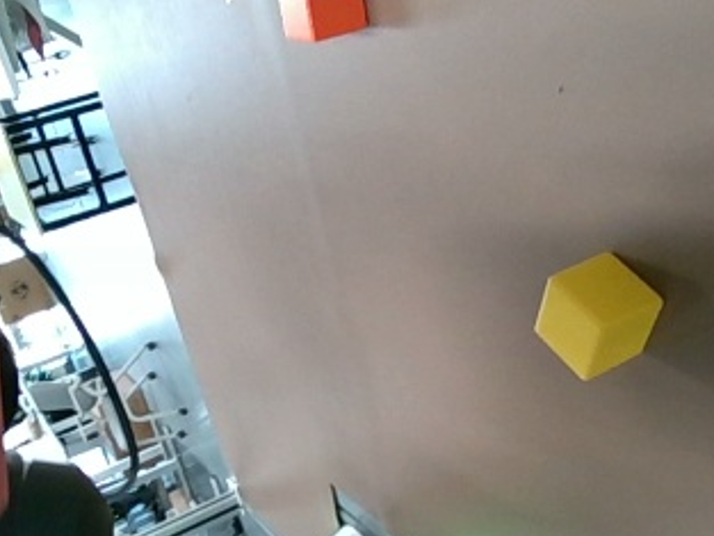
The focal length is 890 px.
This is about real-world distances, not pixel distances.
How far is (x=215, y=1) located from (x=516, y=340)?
0.530 metres

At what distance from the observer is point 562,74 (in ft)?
1.781

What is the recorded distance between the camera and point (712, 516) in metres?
0.545

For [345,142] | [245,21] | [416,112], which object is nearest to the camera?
[416,112]

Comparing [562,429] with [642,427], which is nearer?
[642,427]

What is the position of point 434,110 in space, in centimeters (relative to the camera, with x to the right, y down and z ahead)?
(5.8, -11.6, 67.8)

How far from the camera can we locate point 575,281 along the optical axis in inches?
20.91

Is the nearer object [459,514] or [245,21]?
[459,514]

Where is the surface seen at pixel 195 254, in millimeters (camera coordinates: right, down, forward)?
(-257, -19, 1416)

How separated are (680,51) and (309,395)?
0.791m

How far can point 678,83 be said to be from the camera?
1.538 feet

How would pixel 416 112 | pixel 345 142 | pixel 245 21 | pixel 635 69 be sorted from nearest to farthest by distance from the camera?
pixel 635 69
pixel 416 112
pixel 345 142
pixel 245 21

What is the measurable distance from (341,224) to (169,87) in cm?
46.3

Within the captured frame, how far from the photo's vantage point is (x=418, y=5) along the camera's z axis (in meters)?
0.653

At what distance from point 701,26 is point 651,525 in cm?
34.0

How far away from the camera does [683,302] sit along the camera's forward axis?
0.511 metres

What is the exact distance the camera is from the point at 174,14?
1113mm

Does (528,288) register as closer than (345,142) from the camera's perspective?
Yes

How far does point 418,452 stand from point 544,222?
0.389 m

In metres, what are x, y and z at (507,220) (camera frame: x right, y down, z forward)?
(0.107, -0.033, 0.638)

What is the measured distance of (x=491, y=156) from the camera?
2.071 feet

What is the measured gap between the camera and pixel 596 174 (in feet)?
1.781

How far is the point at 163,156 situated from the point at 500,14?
0.893 meters
